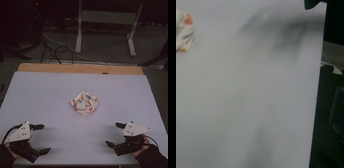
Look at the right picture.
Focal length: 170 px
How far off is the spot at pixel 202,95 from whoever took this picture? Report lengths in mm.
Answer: 213 mm, roughly.
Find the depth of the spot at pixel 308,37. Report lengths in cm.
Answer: Approximately 37.4 cm.
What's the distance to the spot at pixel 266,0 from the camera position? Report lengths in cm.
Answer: 49.6 cm or so.
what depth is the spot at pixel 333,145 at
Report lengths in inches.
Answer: 9.6 in, roughly.
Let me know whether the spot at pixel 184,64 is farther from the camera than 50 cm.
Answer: no
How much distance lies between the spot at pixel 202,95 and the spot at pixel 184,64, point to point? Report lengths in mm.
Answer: My estimate is 69 mm.
